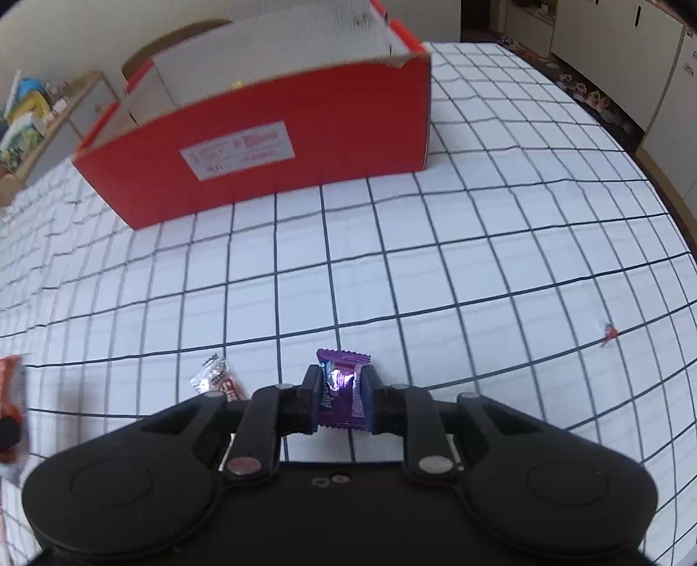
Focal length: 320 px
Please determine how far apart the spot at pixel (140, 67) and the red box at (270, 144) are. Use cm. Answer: Approximately 102.3 centimeters.
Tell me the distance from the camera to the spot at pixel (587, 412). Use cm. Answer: Approximately 14.7 centimeters.
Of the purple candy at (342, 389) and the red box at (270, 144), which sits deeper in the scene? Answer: The red box.
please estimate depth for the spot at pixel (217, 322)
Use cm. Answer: Approximately 21.1 centimeters.
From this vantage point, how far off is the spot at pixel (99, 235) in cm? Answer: Approximately 28.0 centimeters.
